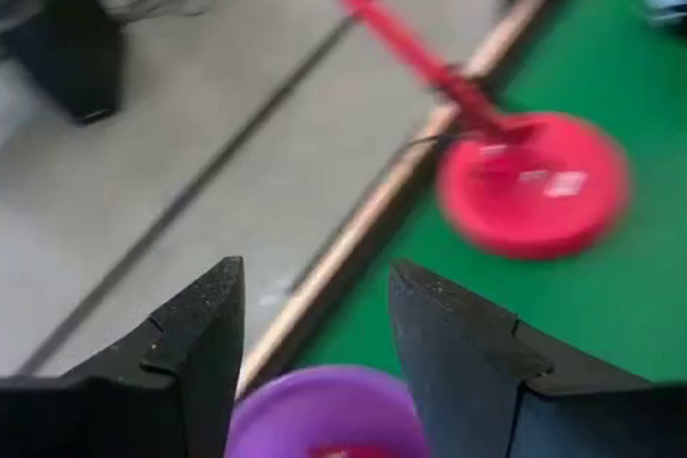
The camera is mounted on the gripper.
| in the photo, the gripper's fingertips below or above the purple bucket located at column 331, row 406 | above |
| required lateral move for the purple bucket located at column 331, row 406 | right |
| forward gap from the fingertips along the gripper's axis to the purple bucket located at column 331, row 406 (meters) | 0.148 |
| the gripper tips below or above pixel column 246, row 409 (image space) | above |
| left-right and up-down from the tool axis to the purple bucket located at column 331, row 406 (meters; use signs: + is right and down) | (0.026, 0.179) |
